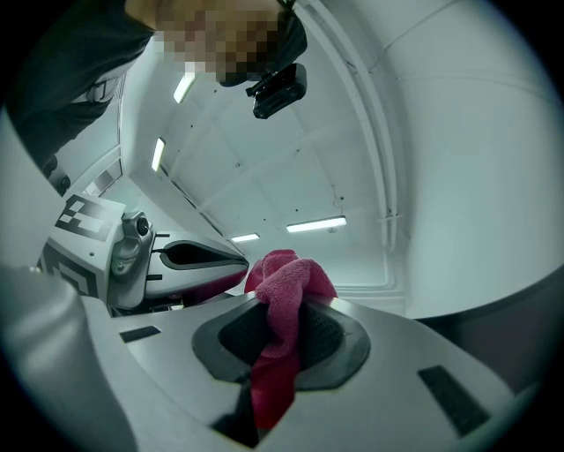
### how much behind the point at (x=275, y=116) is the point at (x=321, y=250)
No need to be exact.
Compared with the point at (x=275, y=116), the point at (x=321, y=250) is farther from the lens by 180 cm.

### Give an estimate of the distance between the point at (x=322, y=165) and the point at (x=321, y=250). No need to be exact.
distance from the point at (x=322, y=165) to the point at (x=321, y=250) is roughly 223 cm

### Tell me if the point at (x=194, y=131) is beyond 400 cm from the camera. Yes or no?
No.

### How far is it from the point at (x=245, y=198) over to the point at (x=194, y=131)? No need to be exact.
Measured in 3D, the distance from the point at (x=245, y=198) to the point at (x=194, y=131) is 194 cm.

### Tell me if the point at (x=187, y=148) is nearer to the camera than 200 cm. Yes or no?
No.

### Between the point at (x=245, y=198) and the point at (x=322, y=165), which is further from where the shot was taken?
As for the point at (x=322, y=165) and the point at (x=245, y=198), the farther away is the point at (x=245, y=198).

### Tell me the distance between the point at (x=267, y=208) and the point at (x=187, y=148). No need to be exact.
The estimated distance from the point at (x=187, y=148) to the point at (x=267, y=208) is 253 cm.

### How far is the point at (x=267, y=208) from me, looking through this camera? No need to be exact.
From the viewpoint of this photo, the point at (x=267, y=208) is 324 cm away.

